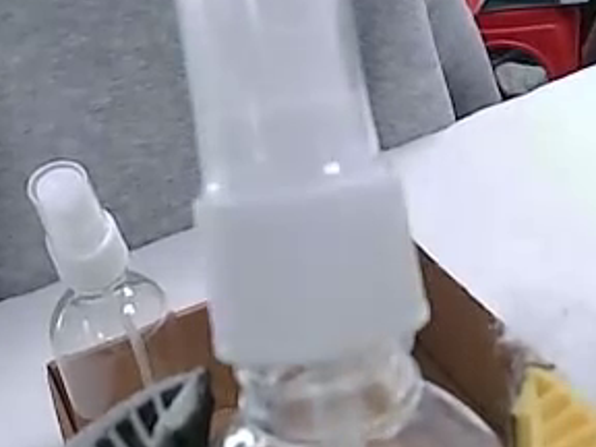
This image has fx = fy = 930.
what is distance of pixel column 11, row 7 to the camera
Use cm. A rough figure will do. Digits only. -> 47
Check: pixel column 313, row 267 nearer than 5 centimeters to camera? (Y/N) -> N
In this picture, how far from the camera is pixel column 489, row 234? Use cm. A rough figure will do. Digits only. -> 51
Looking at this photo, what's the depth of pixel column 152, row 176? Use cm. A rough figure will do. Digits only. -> 54
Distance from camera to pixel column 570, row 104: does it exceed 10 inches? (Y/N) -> Y
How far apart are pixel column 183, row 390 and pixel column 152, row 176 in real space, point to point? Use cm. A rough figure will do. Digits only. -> 44
